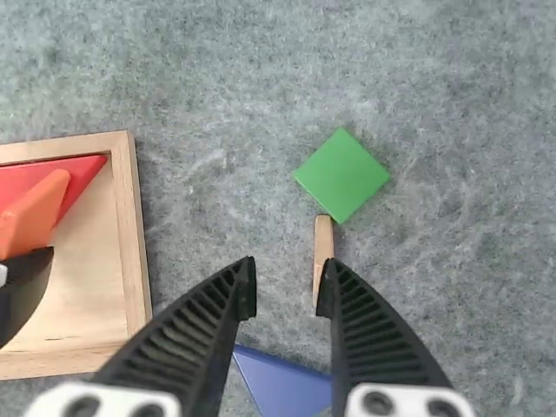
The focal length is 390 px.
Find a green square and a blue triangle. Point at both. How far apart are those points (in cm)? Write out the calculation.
Green square: pixel (340, 174), depth ≈ 19.8 cm
Blue triangle: pixel (287, 378), depth ≈ 19.5 cm
Difference in the image plane ≈ 10.5 cm
Depth difference = 19.8 - 19.5 = 0.3 cm
Distance = √(difference in the image plane² + depth difference²) = √(10.5² + 0.3²) = 10.5 cm
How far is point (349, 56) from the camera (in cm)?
20.9
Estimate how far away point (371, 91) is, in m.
0.207
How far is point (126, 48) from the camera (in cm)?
21.6
